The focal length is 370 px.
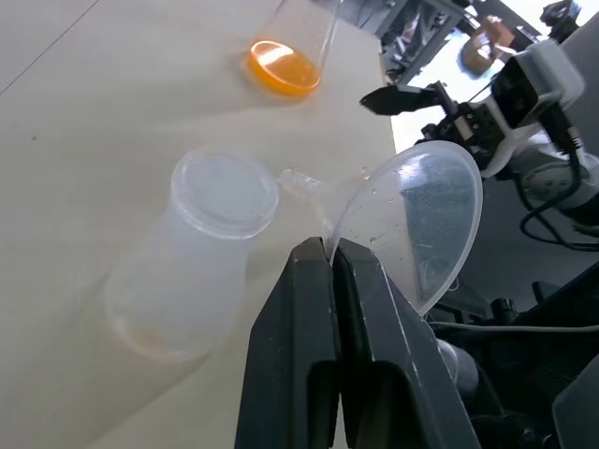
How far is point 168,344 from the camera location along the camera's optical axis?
0.226 m

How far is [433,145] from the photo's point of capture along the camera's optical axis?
0.123 meters

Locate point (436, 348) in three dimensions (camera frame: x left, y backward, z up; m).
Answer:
(-0.023, -0.062, -0.021)

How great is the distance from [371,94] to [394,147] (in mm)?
174

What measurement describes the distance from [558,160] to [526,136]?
0.241 feet

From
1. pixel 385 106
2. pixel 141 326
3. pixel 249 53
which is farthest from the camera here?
pixel 249 53

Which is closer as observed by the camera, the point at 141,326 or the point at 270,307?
the point at 270,307

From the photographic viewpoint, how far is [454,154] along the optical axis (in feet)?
0.415

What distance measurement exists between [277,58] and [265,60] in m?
0.022

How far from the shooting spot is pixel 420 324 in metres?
0.065

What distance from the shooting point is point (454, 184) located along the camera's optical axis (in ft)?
0.439

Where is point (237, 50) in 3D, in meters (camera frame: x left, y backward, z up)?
(0.075, -0.449, 0.213)

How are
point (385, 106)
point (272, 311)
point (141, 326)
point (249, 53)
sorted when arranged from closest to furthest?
1. point (272, 311)
2. point (141, 326)
3. point (385, 106)
4. point (249, 53)

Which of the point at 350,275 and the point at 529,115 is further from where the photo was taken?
the point at 529,115

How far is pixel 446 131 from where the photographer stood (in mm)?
316

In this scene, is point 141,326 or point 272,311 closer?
point 272,311

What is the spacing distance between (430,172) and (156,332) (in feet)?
0.610

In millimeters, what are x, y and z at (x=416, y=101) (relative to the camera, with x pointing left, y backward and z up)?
(-99, -311, 105)

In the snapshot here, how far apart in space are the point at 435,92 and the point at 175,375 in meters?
0.295

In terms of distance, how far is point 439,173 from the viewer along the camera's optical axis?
0.424ft

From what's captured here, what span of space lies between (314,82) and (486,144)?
0.776 feet

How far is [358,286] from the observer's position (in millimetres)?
69

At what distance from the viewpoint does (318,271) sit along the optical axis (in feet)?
0.236
